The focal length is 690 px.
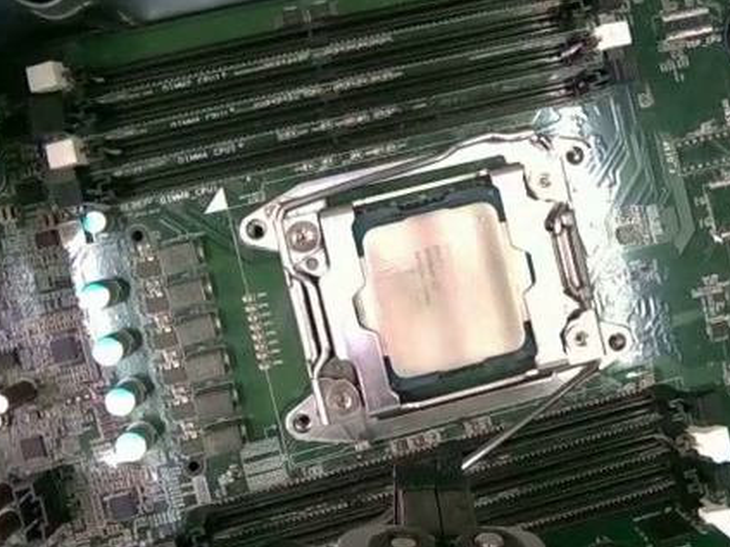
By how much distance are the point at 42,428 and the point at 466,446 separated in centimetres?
11.8

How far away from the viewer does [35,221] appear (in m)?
0.190

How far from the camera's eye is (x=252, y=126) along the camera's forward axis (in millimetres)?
188

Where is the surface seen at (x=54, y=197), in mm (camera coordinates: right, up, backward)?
(-78, 19, -173)

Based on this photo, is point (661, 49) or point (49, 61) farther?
point (661, 49)

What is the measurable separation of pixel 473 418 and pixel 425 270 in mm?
46

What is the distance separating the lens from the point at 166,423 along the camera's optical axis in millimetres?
195

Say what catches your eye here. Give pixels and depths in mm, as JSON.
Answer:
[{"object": "cpu cover", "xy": [316, 323], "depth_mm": 192}]

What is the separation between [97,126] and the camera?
7.23 inches

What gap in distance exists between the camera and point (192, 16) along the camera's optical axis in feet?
0.621

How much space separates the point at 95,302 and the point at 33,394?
0.107ft

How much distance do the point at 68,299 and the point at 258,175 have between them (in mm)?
62

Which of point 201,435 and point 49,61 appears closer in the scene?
point 49,61

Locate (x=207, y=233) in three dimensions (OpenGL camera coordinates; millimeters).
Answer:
(-44, 11, -192)

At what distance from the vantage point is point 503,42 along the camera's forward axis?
19.1 centimetres

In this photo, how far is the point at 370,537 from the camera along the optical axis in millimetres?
114

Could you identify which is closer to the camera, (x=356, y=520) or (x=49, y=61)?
(x=49, y=61)

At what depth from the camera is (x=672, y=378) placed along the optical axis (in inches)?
7.98
